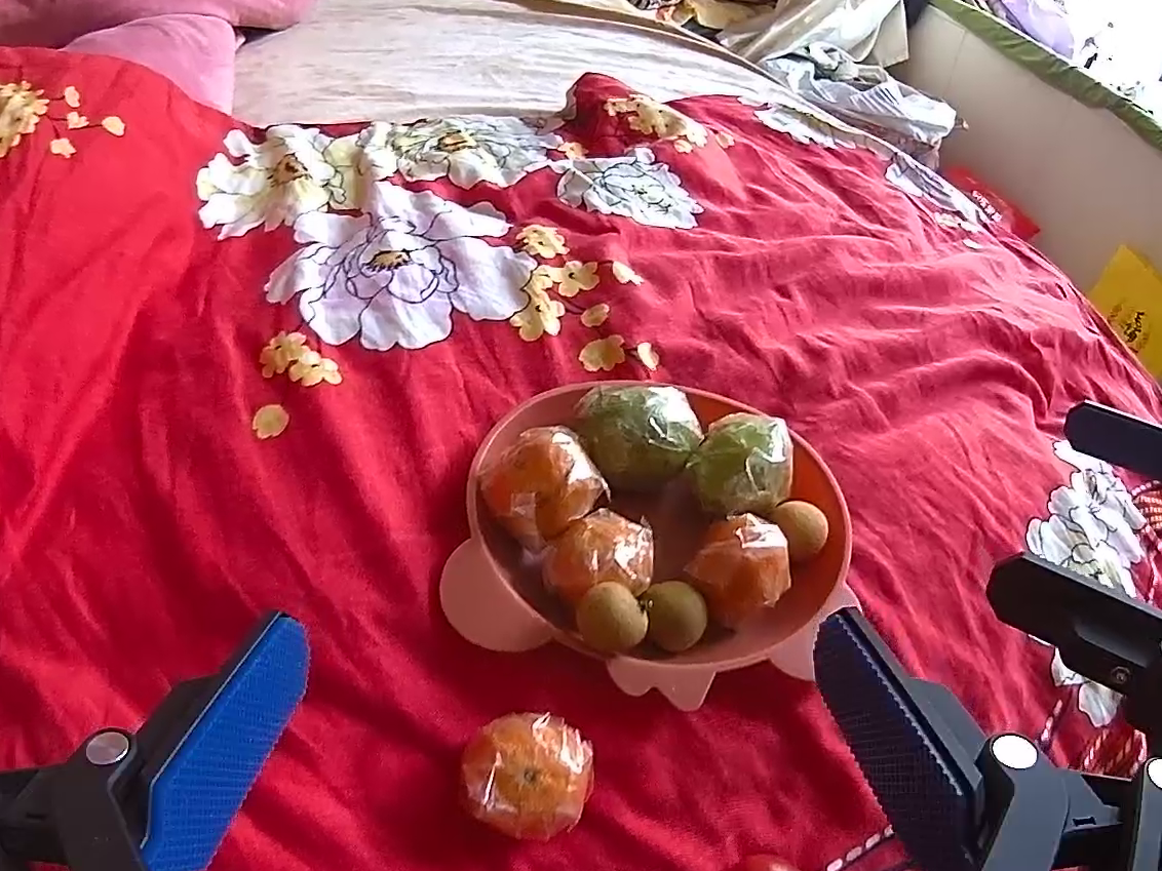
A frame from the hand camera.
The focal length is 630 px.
Input: Which one's further back, the red quilt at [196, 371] or the bowl? Use a full sentence.
Output: Comparing how far the red quilt and the bowl are from the camera, the farther is the red quilt.
Input: Can you estimate how wide the green fruit at [612, 622] actually is (centimetres)? Use a full sentence.
Output: A grasp on the green fruit at [612, 622] requires a jaw opening of about 2.1 centimetres.
Input: Measure how far the green fruit at [612, 622] and the bowl at [498, 603] are from each other. Use centimetres. Use a full sentence.
Output: In the real scene, the green fruit at [612, 622] and the bowl at [498, 603] are separated by 4.2 centimetres, point to point.
